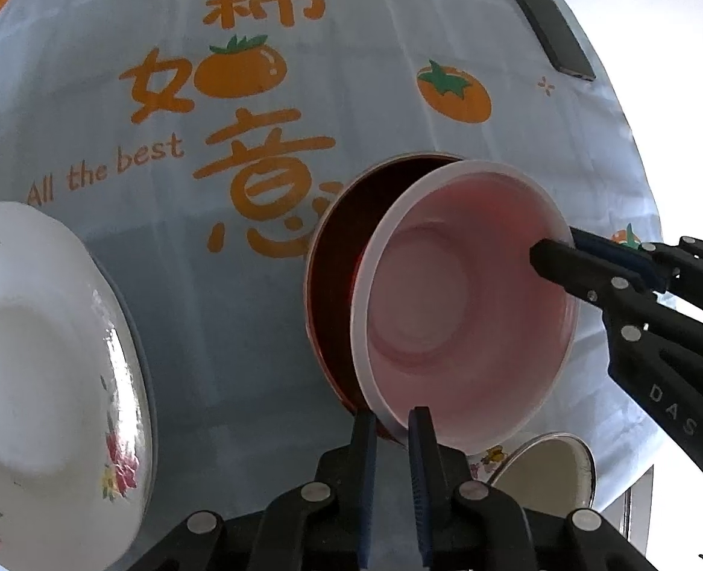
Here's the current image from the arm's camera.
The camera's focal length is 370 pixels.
Does the bench at (323, 107) or the dark red round bowl at (336, 294) sit farther from the camera? Answer: the bench
how far away is the spot at pixel (248, 262) from the camera in this shot
(Unit: cm) Answer: roughly 18.2 cm
Of the translucent pink plastic bowl at (463, 299) and the spot at pixel (348, 205), which has the smaller depth? Answer: the spot at pixel (348, 205)
Checking: how far is the spot at pixel (580, 372) from my camera right now in cm? Answer: roughly 24.2 cm
